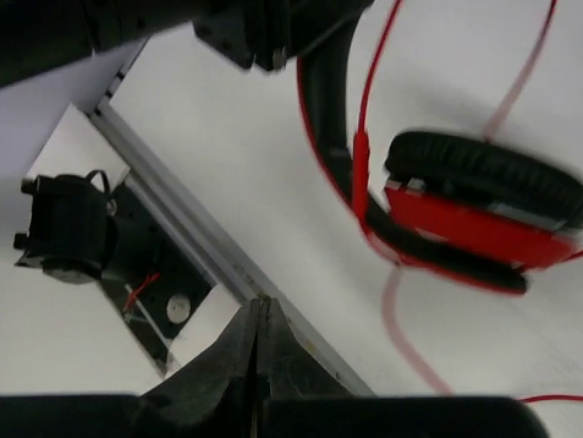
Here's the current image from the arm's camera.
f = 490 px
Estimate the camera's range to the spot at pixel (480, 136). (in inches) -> 14.4 in
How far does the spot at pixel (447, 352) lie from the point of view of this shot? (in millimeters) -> 337 mm
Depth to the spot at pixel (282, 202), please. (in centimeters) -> 44.4 cm
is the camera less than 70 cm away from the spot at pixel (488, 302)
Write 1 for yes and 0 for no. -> 1
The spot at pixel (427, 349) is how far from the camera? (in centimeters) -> 34.5 cm
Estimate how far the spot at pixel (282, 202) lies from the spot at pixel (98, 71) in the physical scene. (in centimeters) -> 37.9 cm
